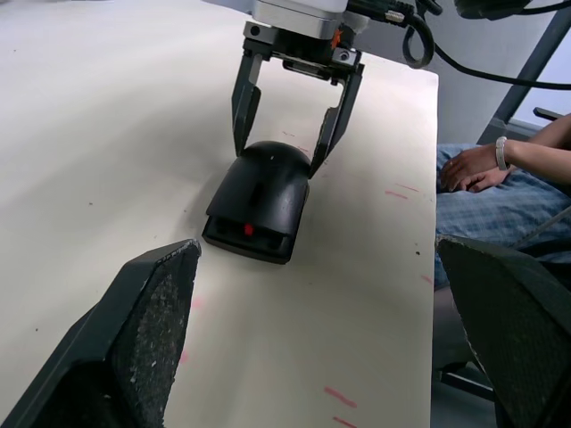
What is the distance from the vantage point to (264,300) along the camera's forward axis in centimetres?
19.7

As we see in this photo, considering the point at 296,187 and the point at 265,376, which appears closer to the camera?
the point at 265,376

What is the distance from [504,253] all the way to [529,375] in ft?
0.08

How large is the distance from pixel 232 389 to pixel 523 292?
0.424ft

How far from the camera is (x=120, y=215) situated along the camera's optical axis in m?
0.23

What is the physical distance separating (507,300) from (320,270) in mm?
154

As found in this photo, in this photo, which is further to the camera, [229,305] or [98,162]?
[98,162]

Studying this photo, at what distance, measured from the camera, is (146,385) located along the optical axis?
6.6cm

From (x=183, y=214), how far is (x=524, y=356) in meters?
0.21

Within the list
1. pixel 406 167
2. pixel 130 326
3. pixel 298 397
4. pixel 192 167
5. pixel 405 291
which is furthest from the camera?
pixel 406 167

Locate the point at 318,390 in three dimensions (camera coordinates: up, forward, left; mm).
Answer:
(-82, 164, -14)

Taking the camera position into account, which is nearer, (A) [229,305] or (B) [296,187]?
(A) [229,305]

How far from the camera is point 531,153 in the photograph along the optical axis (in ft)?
2.60

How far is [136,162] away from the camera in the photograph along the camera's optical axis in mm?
273

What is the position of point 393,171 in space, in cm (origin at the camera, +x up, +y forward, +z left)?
(4.3, 34.7, -10.4)

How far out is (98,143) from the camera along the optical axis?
11.18 inches

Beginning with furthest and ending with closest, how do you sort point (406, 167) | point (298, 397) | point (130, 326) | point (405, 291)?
point (406, 167), point (405, 291), point (298, 397), point (130, 326)

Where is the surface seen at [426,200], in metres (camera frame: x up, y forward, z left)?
(0.014, 0.318, -0.124)

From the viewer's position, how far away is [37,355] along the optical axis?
5.98 inches

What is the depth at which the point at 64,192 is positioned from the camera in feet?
0.77

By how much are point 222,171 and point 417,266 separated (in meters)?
0.17

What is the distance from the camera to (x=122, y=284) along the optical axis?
6.8 cm

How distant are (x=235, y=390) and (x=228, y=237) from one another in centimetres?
9.0
